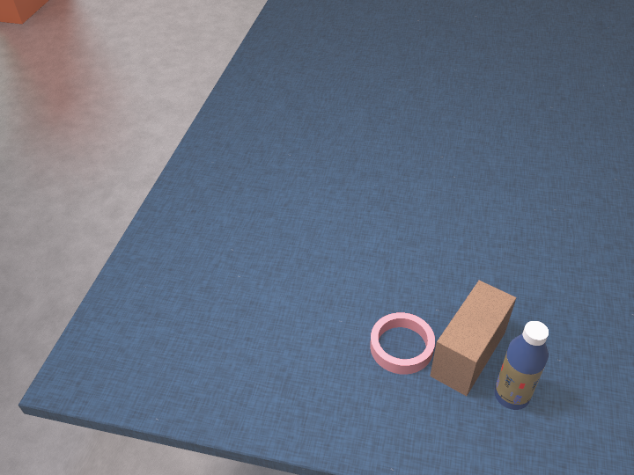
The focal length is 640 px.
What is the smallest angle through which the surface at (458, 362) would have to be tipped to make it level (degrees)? 90
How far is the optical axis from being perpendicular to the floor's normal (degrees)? 46
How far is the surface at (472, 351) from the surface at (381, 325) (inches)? 6.4
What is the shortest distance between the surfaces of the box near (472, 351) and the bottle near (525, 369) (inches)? 1.1
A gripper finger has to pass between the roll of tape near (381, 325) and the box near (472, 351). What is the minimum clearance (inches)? 0.5
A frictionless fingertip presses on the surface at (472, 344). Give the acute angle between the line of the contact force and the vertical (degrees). 0
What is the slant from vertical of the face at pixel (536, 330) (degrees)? 90
